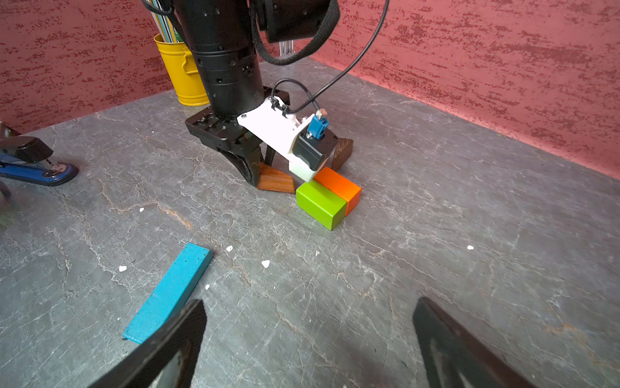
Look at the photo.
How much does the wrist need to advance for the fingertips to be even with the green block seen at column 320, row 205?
Approx. 16.6 centimetres.
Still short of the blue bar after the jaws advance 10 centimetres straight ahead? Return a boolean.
False
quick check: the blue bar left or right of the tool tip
Left.
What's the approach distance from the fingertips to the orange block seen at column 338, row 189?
Approx. 18.8 centimetres.
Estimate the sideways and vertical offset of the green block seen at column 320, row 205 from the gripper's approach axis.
Right: 1.4 centimetres and down: 4.5 centimetres.
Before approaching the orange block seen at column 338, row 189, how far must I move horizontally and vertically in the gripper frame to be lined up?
Right: 3.9 centimetres and down: 3.6 centimetres.
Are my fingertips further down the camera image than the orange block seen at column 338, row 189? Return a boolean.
True.
